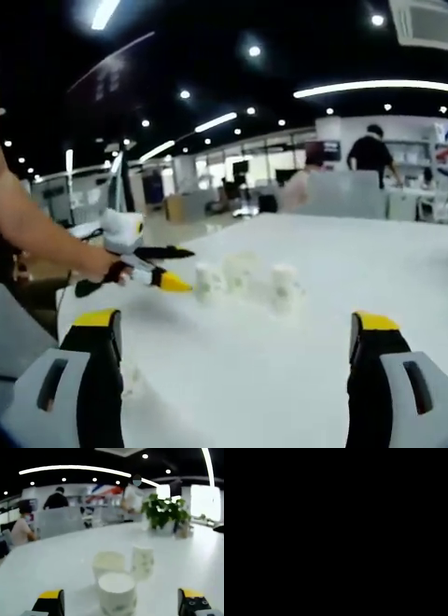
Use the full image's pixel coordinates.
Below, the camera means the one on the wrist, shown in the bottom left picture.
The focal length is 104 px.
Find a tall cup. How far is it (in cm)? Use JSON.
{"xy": [142, 562], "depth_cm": 25.5}
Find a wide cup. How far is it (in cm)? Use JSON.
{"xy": [109, 564], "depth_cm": 19.8}
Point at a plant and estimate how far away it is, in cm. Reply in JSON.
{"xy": [163, 511], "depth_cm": 61.6}
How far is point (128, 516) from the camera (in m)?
1.45
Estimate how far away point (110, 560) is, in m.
0.21
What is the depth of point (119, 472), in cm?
343.0
